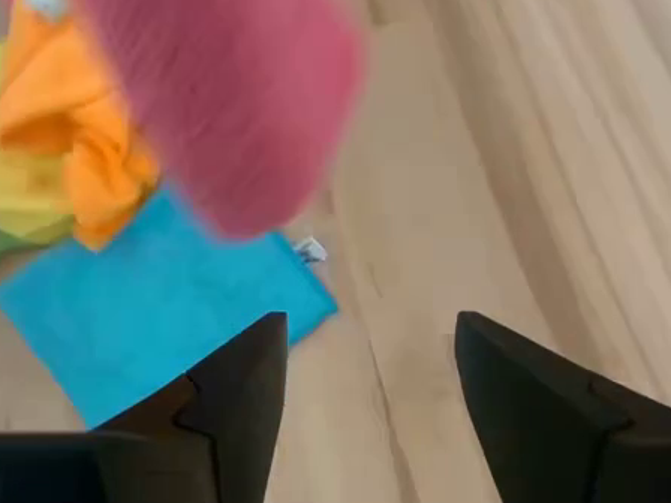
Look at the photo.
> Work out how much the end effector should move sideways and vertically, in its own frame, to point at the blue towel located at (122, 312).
left by 6.6 inches, down by 4.5 inches
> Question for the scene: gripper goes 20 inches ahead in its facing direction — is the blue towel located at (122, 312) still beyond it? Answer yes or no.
no
